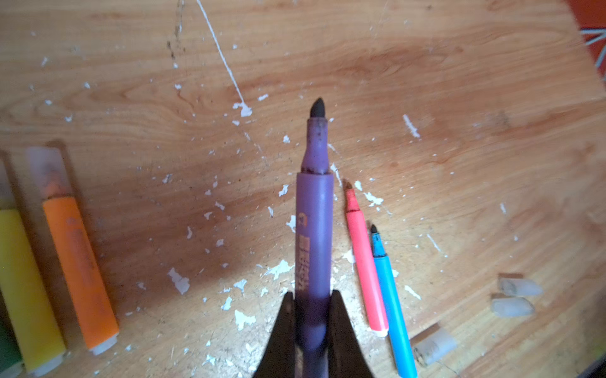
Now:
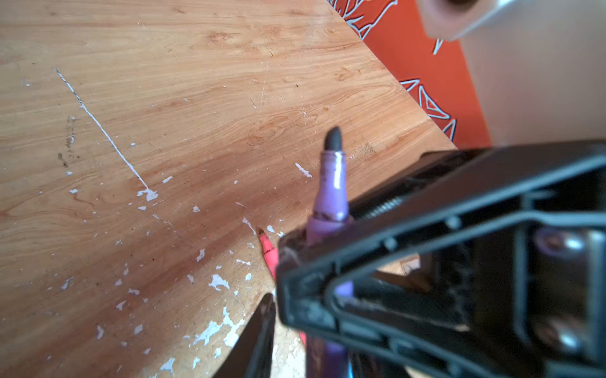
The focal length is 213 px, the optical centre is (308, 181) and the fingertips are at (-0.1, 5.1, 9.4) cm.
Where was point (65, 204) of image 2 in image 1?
[170, 99]
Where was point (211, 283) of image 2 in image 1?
[289, 223]
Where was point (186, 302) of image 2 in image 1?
[263, 233]
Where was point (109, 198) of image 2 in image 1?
[207, 103]
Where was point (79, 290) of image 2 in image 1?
[175, 188]
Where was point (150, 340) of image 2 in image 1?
[228, 257]
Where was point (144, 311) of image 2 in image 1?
[226, 227]
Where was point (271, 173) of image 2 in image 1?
[373, 120]
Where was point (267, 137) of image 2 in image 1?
[377, 72]
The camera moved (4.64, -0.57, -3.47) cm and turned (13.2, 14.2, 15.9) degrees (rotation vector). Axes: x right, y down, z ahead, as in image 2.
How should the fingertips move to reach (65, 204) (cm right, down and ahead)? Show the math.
Match in image 1: (170, 99)
Lens distortion: small, but non-square pixels can throw off triangulation
Estimated depth ≈ 18.5 cm
Right of the camera = (x - centre x) · depth / focal length = (65 - 308) · 18.5 / 213 = -21.1 cm
Down from the camera = (y - centre y) · depth / focal length = (204 - 181) · 18.5 / 213 = 2.0 cm
From the fingertips = (right, down, depth) - fingertips = (-21.1, 2.0, 18.5) - (-0.1, 5.1, 9.4) = (-21.0, -3.1, 9.1) cm
Between the fingers? no
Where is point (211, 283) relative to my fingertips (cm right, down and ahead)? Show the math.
Match in image 1: (289, 223)
Lens distortion: small
With the camera's turn undone = (289, 223) rotated by (-13.2, -14.2, -15.9) degrees = (252, 293)
Parallax in x = 252 - 211 = 41 px
Pixels from centre = 252 - 308 = -56 px
Depth = (focal length · move right - pixels from centre · move ahead) / parallax = (213 · 4.64 - (-56) · (-3.47)) / 41 = (988.32 - 194.32) / 41 = 794 / 41 = 19.4 cm
Right of the camera ≈ -8.8 cm
Down from the camera ≈ 8.7 cm
From the fingertips = (right, down, depth) - fingertips = (-8.8, 8.7, 19.4) - (-0.1, 5.1, 9.4) = (-8.7, 3.6, 10.0) cm
Between the fingers? no
